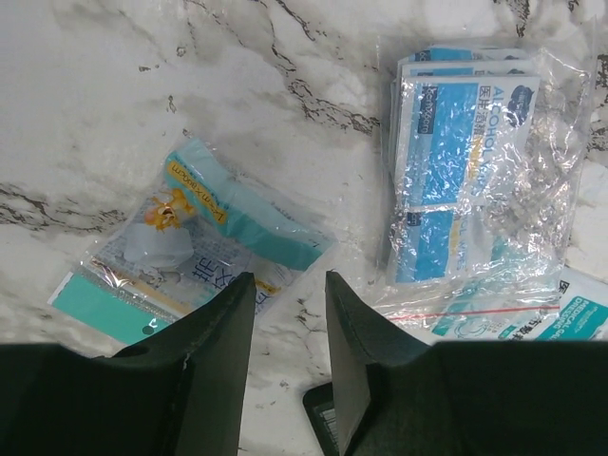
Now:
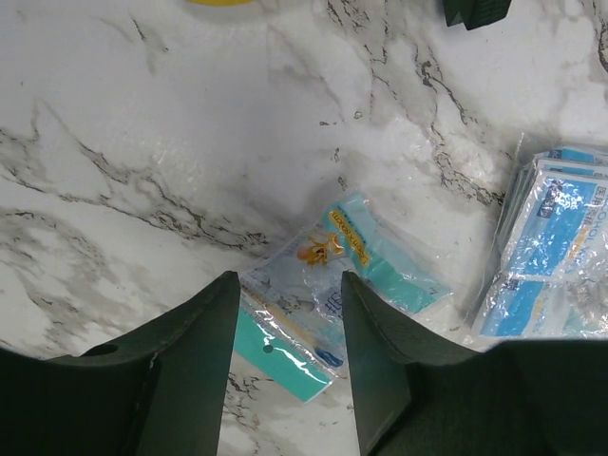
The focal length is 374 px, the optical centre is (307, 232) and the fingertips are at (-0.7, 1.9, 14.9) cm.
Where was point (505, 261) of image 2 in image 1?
[399, 194]
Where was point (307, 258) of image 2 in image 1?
[155, 222]
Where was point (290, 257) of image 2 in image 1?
[139, 225]
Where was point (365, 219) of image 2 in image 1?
[211, 168]
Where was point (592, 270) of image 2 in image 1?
[499, 187]
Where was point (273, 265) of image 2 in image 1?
[124, 236]
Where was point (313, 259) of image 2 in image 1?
[162, 222]
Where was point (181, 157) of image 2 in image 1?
out of view
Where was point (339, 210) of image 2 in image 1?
[177, 161]
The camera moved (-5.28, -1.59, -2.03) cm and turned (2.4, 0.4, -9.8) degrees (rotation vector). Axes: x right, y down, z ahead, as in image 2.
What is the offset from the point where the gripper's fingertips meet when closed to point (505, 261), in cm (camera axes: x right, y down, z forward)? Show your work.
Match in image 1: (399, 194)
Lens distortion: small
With the camera's turn undone = (399, 194) rotated by (-2.4, -0.4, 9.8) degrees = (400, 226)
Parallax in x = 400 − 505 = -105 px
Pixels from centre = 400 − 307 = 93 px
Depth = (focal length × move right − pixels from centre × move ahead) / parallax = (374 × (-5.28) − 93 × (-2.03)) / (-105) = (-1974.72 − (-188.79)) / (-105) = -1785.93 / (-105) = 17.0 cm
Right of the camera = (x − centre x) × depth / focal length = (505 − 307) × 17.0 / 374 = 9.0 cm
Down from the camera = (y − centre y) × depth / focal length = (261 − 232) × 17.0 / 374 = 1.3 cm
Offset = (right, down, depth) − fingertips = (9.0, 1.3, 17.0) − (-0.7, 1.9, 14.9) = (9.7, -0.6, 2.1) cm
Is that point where the fingertips would close? no
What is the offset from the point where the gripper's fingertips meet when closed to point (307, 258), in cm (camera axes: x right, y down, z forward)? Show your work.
Match in image 1: (155, 222)
Lens distortion: small
With the camera's turn undone = (155, 222) rotated by (-2.4, -0.4, 9.8) degrees = (155, 212)
Parallax in x = 155 − 307 = -152 px
Pixels from centre = 155 − 307 = -152 px
Depth = (focal length × move right − pixels from centre × move ahead) / parallax = (374 × (-5.28) − (-152) × (-2.03)) / (-152) = (-1974.72 − 308.56) / (-152) = -2283.28 / (-152) = 15.0 cm
Right of the camera = (x − centre x) × depth / focal length = (307 − 307) × 15.0 / 374 = 0.0 cm
Down from the camera = (y − centre y) × depth / focal length = (258 − 232) × 15.0 / 374 = 1.0 cm
Offset = (right, down, depth) − fingertips = (0.0, 1.0, 15.0) − (-0.7, 1.9, 14.9) = (0.7, -0.9, 0.1) cm
Is that point where the fingertips would close? maybe
